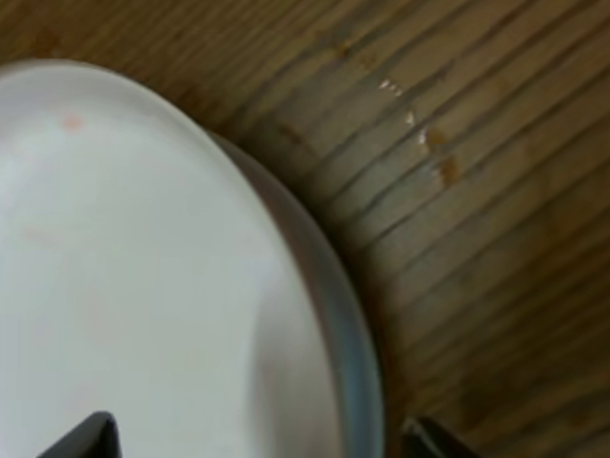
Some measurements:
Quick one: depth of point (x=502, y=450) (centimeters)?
16.9 centimeters

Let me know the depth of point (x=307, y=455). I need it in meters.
0.167 meters

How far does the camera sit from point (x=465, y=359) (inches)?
6.7 inches

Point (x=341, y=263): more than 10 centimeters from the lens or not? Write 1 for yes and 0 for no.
1

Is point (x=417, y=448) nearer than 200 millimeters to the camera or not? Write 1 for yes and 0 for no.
1

